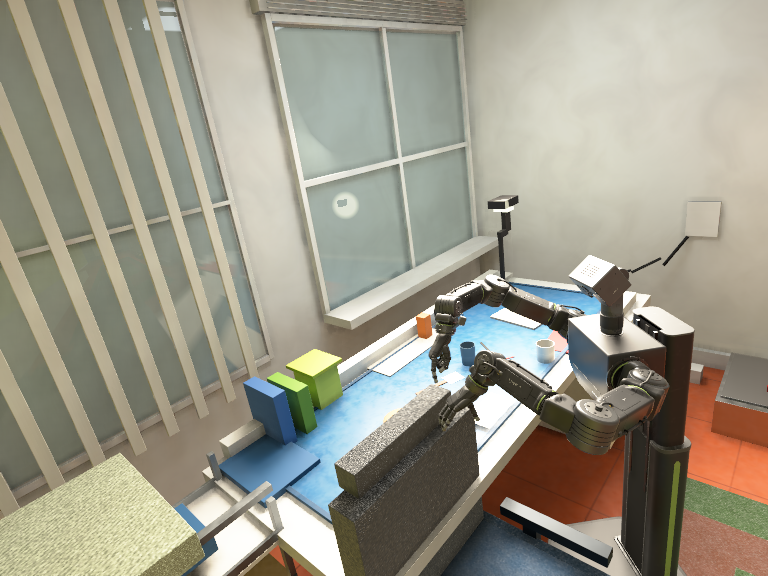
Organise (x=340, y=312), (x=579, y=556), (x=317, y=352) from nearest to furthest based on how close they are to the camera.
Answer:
(x=579, y=556), (x=317, y=352), (x=340, y=312)

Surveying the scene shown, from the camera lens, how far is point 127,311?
1939mm

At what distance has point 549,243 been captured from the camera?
3.754 metres

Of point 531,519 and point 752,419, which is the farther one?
point 752,419

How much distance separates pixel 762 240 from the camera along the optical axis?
282.1 centimetres

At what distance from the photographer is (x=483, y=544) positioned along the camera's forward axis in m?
1.565

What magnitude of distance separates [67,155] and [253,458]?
1358 millimetres

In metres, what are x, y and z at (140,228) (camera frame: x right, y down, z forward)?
(-1.034, -0.253, 1.934)

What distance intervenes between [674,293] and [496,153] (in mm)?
1711

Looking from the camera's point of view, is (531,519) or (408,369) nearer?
(531,519)

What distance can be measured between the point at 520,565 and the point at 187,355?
1641 millimetres

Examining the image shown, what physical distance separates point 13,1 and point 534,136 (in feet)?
10.300

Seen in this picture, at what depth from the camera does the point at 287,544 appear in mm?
1448

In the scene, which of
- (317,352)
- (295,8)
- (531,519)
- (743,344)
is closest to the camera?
(531,519)

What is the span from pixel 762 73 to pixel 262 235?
9.671 feet

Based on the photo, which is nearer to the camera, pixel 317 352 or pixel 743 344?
pixel 317 352

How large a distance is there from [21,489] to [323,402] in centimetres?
124.0

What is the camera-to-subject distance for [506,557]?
1.508 meters

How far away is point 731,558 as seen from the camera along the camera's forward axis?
1938 mm

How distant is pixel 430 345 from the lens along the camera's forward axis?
2.507m

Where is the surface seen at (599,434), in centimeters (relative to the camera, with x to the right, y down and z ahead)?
(46.1, 31.3, 97.3)

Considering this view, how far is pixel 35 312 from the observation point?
170.2 centimetres

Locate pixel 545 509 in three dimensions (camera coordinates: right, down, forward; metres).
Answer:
(0.825, 1.131, 2.325)
